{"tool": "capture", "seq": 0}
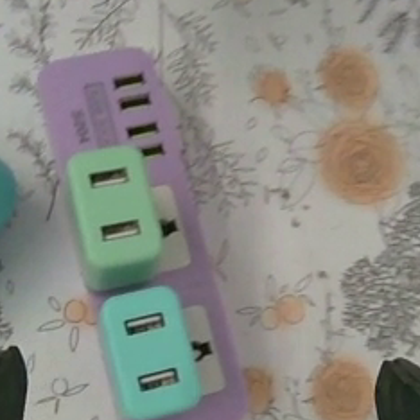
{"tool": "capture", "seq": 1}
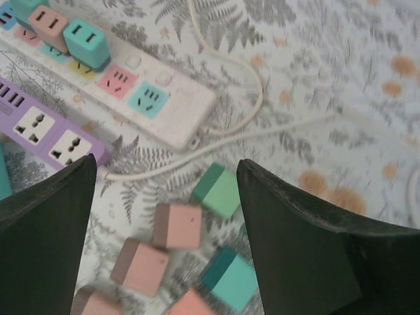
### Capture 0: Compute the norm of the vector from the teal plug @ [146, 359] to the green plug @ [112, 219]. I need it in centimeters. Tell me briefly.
roughly 4.6 centimeters

